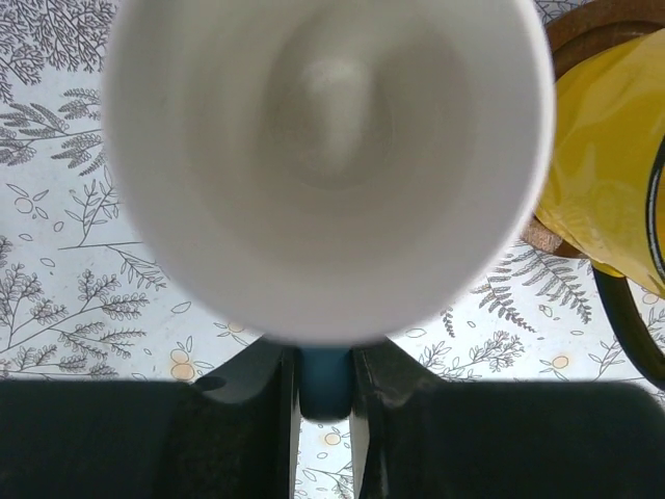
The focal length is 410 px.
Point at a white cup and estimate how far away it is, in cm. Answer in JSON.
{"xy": [326, 161], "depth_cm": 14.5}
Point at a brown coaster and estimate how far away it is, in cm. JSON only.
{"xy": [601, 25], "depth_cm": 15.9}
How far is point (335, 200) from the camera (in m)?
0.13
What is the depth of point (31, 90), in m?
0.17
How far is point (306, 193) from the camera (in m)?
0.14
